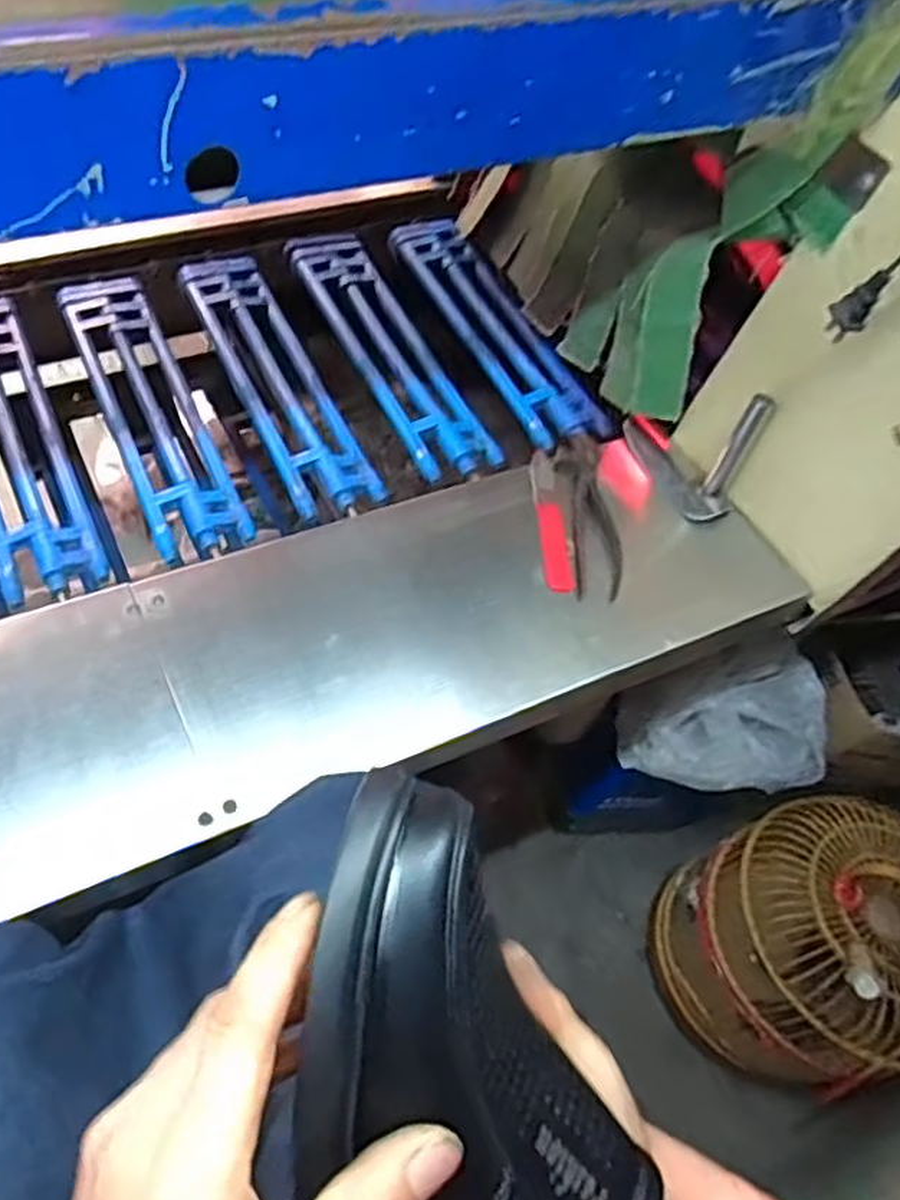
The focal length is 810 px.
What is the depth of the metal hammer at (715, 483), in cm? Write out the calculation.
Edge pixels: (624, 423), (768, 423)
Real size across the view ≈ 13.7 cm
Size in pixels = 768 - 624 = 144 px
Depth = focal length * real size / size in pixels = 810 * 13.7 / 144 = 77.1 cm
